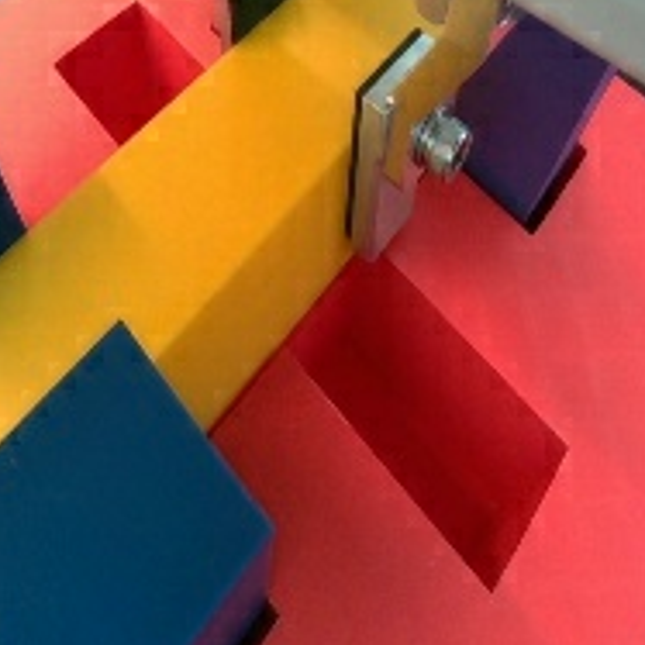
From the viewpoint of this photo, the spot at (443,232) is fifteen centimetres away.
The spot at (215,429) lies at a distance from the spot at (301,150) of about five centimetres.
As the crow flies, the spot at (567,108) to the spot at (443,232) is four centimetres.
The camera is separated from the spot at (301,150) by eleven centimetres.
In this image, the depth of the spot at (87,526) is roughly seven centimetres.
